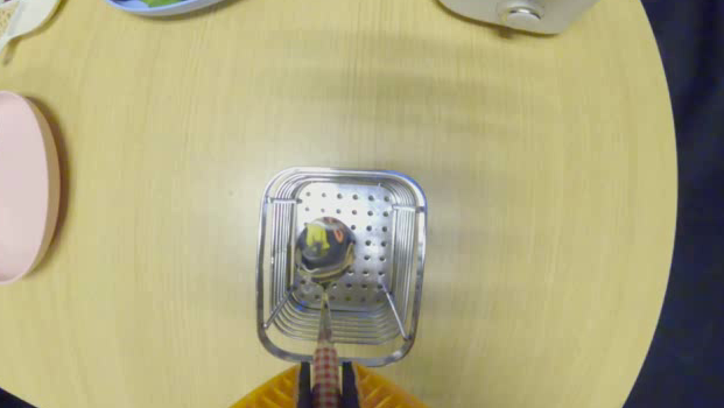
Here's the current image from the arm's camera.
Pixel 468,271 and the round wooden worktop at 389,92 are 0.168 m apart.
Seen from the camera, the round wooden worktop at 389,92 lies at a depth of 0.276 m.
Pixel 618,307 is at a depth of 0.287 m.
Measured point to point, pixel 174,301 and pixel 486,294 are 0.256 m apart.
